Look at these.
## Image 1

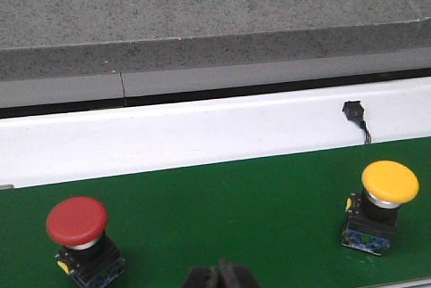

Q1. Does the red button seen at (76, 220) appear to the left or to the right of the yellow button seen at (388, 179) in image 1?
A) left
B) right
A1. A) left

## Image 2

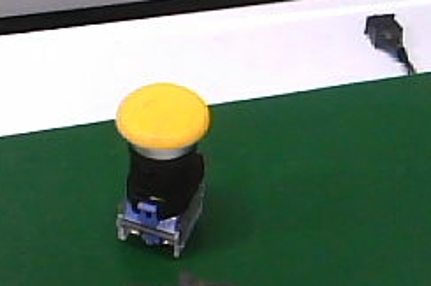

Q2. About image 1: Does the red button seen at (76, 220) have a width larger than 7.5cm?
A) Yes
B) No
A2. B) No

